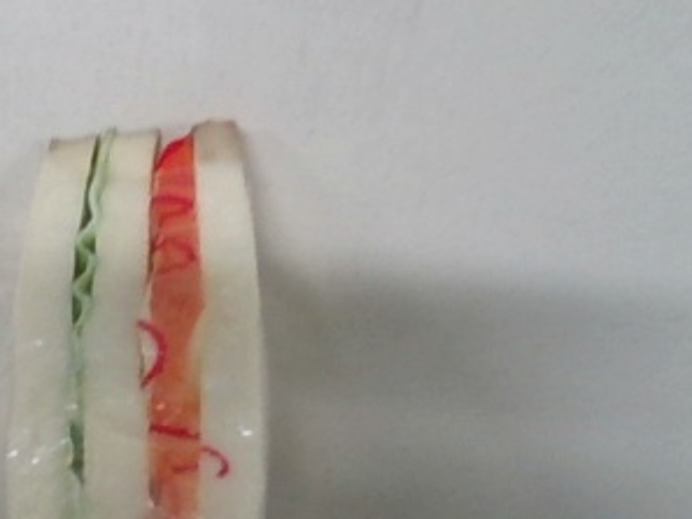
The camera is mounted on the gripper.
What's the 3D distance pixel [369, 452] to pixel [427, 489] (metres)?
Answer: 0.019 m
Need depth of pixel [427, 489] from the camera. (in metres)
Answer: 0.245 m
For this image, determine the depth of pixel [203, 336]. (in metres)
Answer: 0.172 m
What's the distance from my viewpoint to pixel [646, 182] (metres)?
Answer: 0.240 m
I want to know how far pixel [278, 434] is from the camera. (in metres)
Answer: 0.236 m
Camera distance of pixel [5, 164] (metres)?
Answer: 0.214 m
What is the direct line distance between pixel [5, 164] and pixel [278, 434] (metres)?
Answer: 0.098 m
